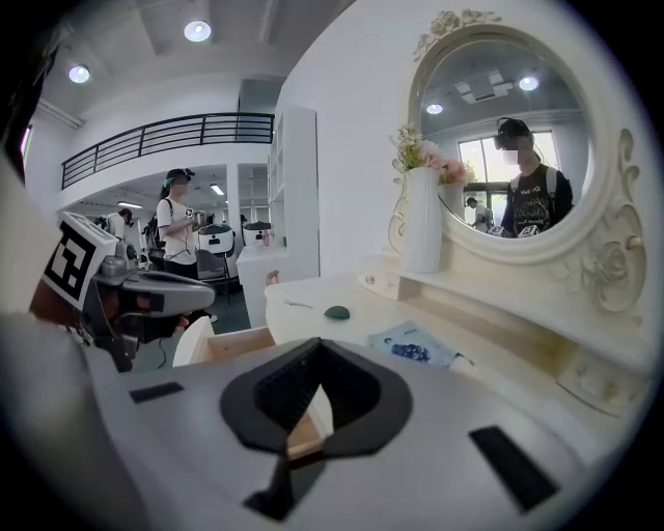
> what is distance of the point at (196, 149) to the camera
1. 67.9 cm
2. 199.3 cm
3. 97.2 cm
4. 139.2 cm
2.
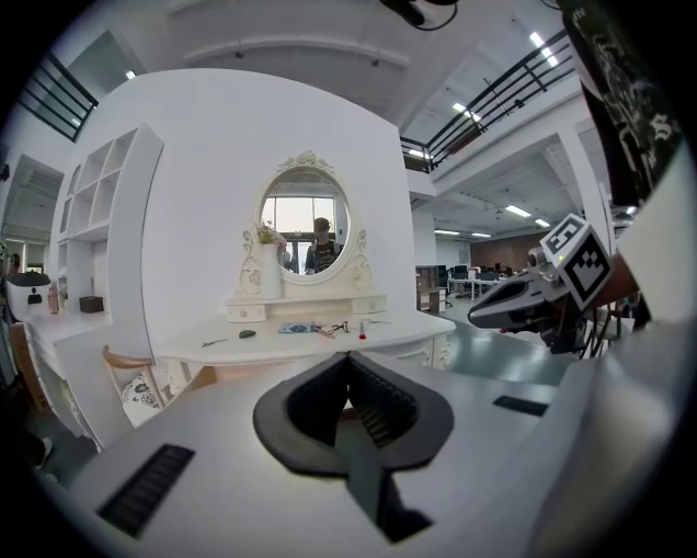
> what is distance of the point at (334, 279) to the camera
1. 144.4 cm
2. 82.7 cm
2.
